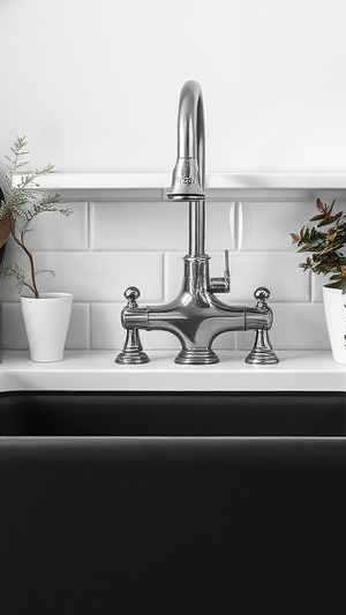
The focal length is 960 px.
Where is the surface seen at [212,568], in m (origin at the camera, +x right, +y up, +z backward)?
(0.04, -0.28, -1.07)

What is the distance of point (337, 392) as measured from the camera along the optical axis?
154cm

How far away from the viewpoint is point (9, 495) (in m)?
1.08

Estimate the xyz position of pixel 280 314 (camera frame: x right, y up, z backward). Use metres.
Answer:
(0.19, -0.01, -1.69)

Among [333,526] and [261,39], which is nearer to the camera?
[333,526]

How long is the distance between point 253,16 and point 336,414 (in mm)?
686

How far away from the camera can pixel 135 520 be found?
107cm

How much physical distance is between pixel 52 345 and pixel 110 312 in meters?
0.15

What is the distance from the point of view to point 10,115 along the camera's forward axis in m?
1.66

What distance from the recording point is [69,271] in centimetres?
170

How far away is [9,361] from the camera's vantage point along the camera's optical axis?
5.33 feet

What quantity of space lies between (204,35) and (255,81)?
0.12 m

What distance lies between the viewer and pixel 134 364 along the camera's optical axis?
1582 millimetres

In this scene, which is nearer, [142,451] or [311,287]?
[142,451]

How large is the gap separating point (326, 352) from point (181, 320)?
280 mm

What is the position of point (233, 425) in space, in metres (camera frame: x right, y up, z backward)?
(0.10, -0.18, -1.54)

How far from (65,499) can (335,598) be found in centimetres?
31

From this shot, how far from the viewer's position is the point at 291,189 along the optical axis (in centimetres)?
164

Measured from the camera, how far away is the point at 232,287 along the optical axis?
5.53 ft

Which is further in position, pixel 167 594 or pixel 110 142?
pixel 110 142

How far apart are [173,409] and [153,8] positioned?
2.24 ft
